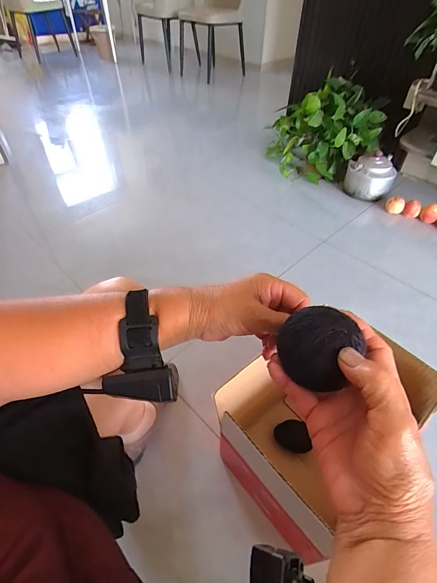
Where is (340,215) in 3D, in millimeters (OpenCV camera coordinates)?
(508, -315, 1327)

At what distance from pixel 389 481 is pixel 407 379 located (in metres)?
0.46

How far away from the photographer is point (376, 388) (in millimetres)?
206

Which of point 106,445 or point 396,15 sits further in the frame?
point 396,15

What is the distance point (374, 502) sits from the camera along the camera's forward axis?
19.9cm

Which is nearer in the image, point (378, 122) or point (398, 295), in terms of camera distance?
point (398, 295)

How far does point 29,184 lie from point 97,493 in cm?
180.3

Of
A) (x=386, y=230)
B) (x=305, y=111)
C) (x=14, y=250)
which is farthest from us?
(x=14, y=250)

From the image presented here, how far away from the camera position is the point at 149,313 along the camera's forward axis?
30.8 cm

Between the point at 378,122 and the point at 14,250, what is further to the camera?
the point at 14,250

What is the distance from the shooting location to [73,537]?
0.25 metres

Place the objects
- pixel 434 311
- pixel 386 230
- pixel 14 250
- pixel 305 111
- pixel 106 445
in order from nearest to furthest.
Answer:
pixel 106 445 → pixel 434 311 → pixel 386 230 → pixel 305 111 → pixel 14 250

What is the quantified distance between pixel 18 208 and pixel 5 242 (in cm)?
20.1

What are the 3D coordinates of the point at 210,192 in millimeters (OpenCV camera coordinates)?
(-51, -623, 2005)

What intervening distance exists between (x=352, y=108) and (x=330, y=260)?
0.77 meters

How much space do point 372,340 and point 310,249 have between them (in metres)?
1.06

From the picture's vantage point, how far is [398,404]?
20.1 cm

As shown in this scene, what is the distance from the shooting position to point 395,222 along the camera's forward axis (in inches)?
52.57

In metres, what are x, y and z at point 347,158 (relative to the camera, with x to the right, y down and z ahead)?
(0.600, -0.617, 1.478)

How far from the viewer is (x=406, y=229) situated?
1.30 meters

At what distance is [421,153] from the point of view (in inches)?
56.84

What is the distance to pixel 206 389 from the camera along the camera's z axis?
0.78 metres

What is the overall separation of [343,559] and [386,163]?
1508 mm
